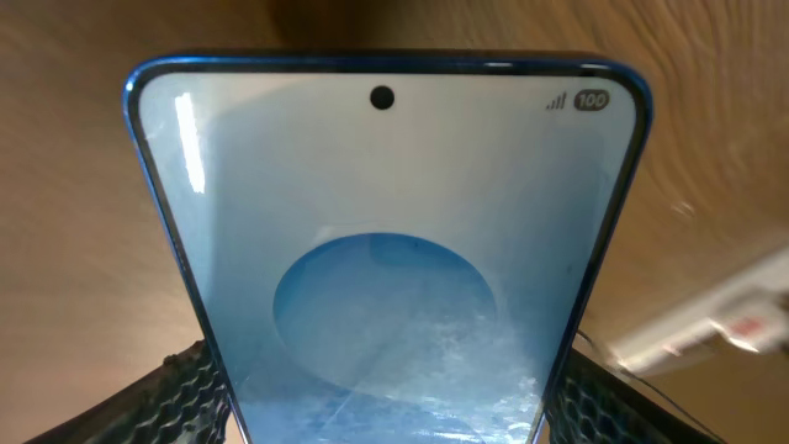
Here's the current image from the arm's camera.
Q1. Report fingertip-to-phone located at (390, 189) range. Use meters.
A1. approx. 0.052 m

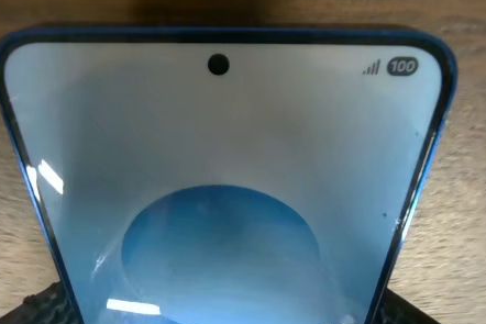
Q2. Report fingertip-to-phone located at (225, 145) range. Use meters.
A2. approx. 0.050 m

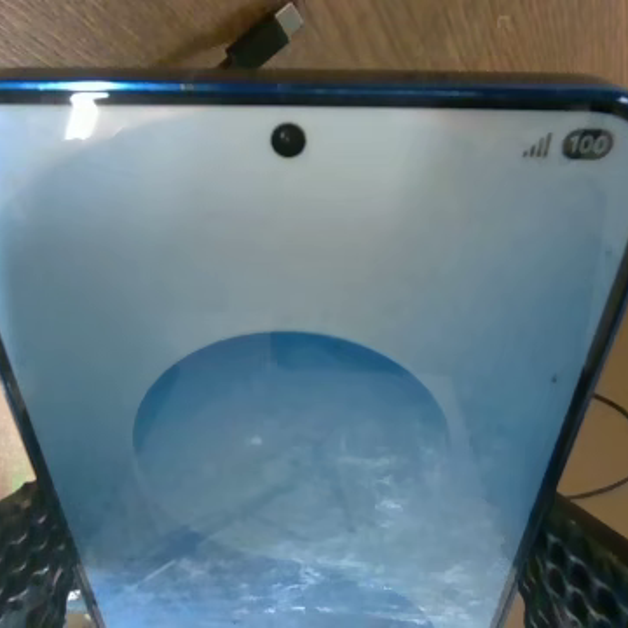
Q3. Report fingertip-to-phone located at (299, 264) range. Use meters.
A3. approx. 0.051 m

